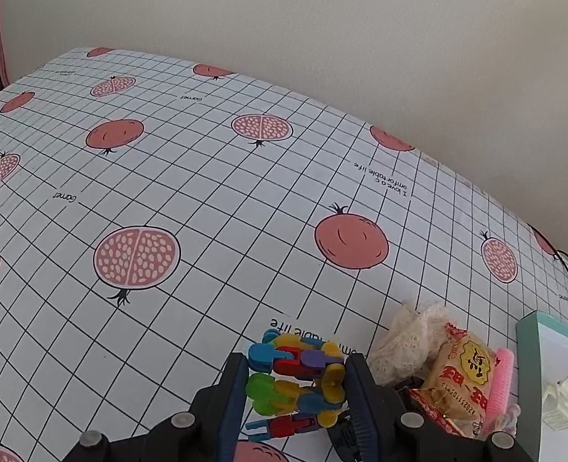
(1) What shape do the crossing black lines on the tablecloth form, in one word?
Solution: Diamonds
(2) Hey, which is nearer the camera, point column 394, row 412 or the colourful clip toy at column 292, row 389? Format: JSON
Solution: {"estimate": "point column 394, row 412"}
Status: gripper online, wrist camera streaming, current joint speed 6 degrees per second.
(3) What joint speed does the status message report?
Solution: 6 degrees per second
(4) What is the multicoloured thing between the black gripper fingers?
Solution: It is a toy made of colourful plastic pieces joined together.
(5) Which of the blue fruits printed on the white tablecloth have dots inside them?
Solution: The printed fruits are reddish-pink rather than blue, and some of them have dots inside.
